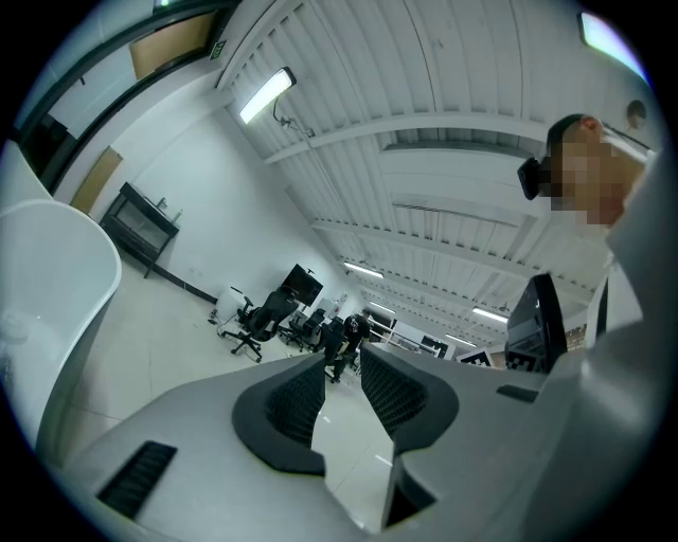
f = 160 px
pixel column 246, row 137 depth value: 2.10 m
pixel column 343, row 249 vs pixel column 267, row 205 farther: pixel column 343, row 249
point-to-point distance pixel column 438, row 315–pixel column 251, row 222: 5.46 m
camera-to-pixel column 438, row 315 distance: 4.36 m
lens-to-pixel column 251, row 222 distance: 2.76 m
pixel column 287, row 309 → pixel column 267, row 205 length: 2.12 m
pixel column 287, row 309 camera depth: 2.08 m
